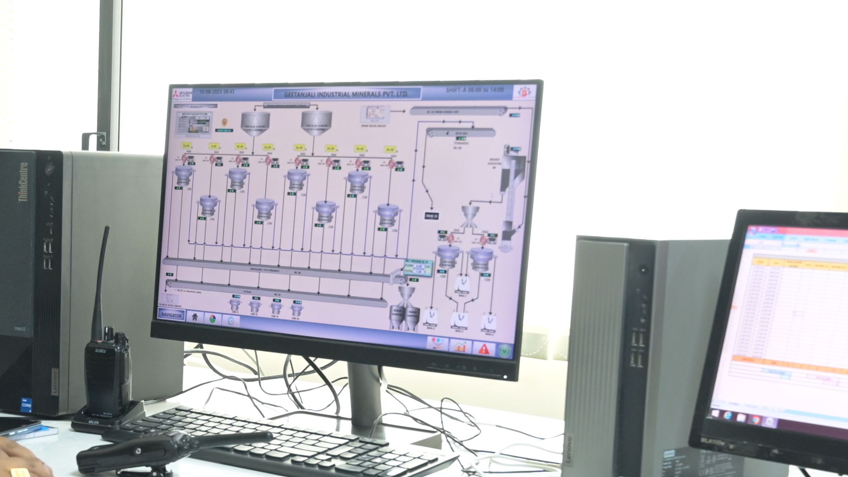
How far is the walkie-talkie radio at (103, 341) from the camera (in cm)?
193.9
